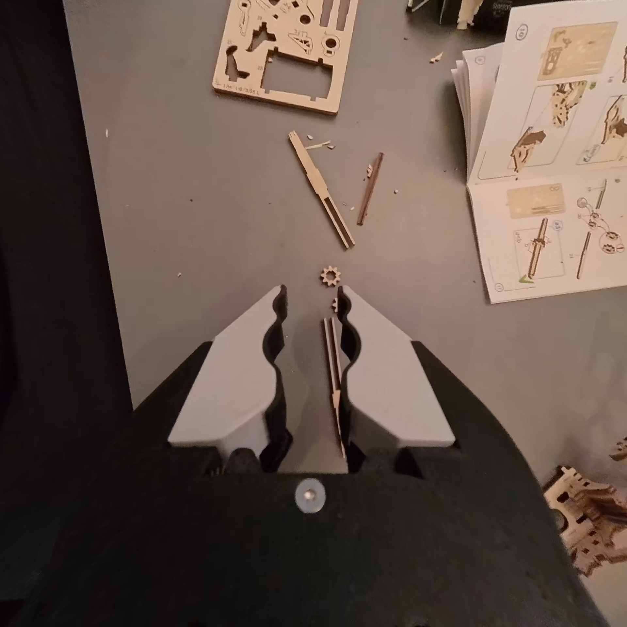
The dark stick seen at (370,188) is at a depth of 187 mm.
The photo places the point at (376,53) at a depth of 199 mm.
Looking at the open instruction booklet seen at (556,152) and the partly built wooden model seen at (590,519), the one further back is the open instruction booklet.
